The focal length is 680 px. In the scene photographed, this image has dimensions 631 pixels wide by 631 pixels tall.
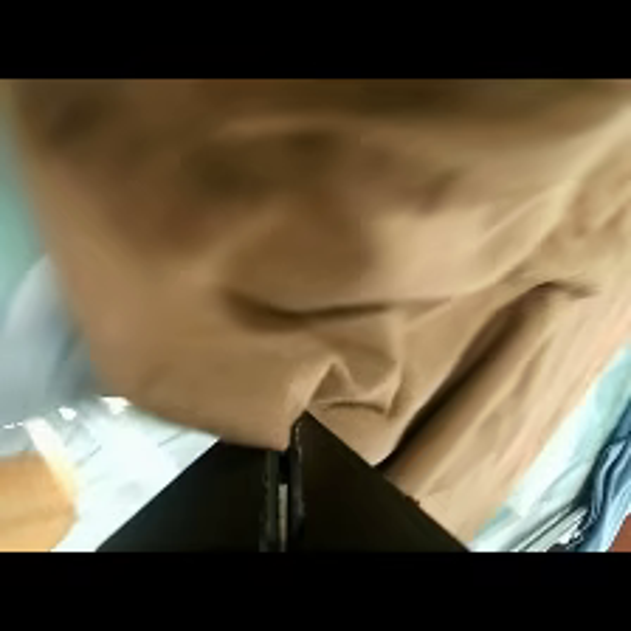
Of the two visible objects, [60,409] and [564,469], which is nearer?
[60,409]

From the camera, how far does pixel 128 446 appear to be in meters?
0.162

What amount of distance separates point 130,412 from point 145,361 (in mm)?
13

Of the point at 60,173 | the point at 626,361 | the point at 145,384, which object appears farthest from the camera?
the point at 626,361

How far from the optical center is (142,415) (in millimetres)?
160

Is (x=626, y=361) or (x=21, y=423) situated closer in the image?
(x=21, y=423)

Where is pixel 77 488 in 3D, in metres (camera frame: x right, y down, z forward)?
(-0.050, 0.037, 0.156)

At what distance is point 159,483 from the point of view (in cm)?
17.6

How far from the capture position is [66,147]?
118 millimetres

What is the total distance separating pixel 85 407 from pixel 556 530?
1.936 feet

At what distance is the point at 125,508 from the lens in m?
0.171

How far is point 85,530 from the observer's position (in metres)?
0.164

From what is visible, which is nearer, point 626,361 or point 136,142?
point 136,142

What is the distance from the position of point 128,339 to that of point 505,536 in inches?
17.15

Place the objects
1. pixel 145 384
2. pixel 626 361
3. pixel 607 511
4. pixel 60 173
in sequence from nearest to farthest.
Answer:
pixel 60 173 < pixel 145 384 < pixel 626 361 < pixel 607 511

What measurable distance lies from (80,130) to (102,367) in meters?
0.051

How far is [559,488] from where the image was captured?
0.571m

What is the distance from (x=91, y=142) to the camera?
0.396ft

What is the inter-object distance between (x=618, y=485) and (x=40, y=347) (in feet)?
2.258

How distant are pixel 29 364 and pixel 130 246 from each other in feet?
0.100

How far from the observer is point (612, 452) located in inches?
25.88

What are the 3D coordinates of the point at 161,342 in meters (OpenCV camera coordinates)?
(-0.030, 0.004, 0.154)

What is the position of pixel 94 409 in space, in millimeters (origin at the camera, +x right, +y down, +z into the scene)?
(-44, 18, 149)
